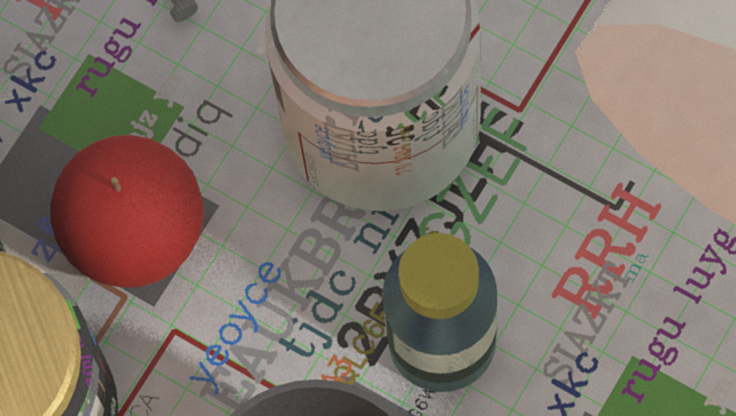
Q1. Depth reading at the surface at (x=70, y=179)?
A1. Somewhere near 104.7 centimetres.

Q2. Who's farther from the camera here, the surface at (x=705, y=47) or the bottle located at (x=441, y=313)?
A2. The more distant is the bottle located at (x=441, y=313).

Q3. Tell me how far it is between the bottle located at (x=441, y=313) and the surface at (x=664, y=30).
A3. Just about 43.2 centimetres.

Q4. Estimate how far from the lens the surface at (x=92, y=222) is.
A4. It's 103.8 centimetres away.

